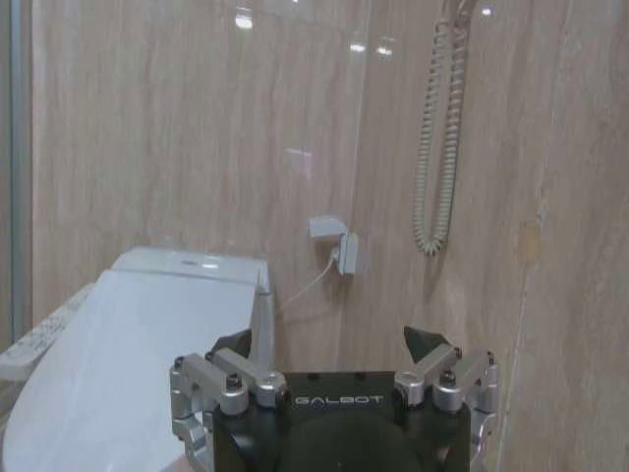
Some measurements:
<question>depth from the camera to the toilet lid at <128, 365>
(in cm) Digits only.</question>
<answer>57.8</answer>
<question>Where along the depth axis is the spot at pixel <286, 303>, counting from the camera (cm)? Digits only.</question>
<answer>110.7</answer>
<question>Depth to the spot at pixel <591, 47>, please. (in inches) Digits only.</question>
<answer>10.2</answer>
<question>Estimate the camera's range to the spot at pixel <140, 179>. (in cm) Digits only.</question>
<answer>103.8</answer>
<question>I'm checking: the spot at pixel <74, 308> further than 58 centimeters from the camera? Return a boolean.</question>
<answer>True</answer>
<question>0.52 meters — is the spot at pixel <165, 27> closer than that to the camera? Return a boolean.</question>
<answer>False</answer>
